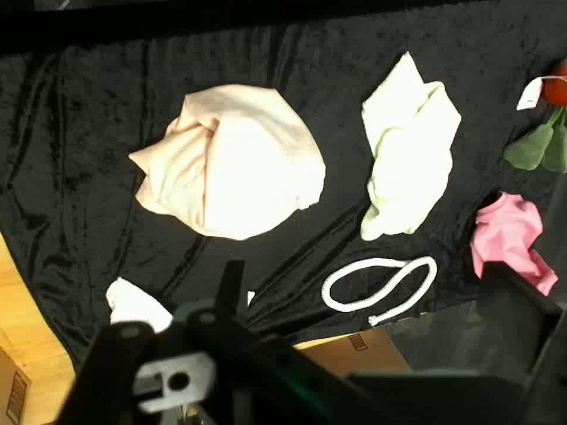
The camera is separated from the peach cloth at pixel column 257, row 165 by 21 inches.
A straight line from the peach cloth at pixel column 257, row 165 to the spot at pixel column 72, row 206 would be 10 inches long.
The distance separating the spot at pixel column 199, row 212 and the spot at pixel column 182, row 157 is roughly 3 inches.
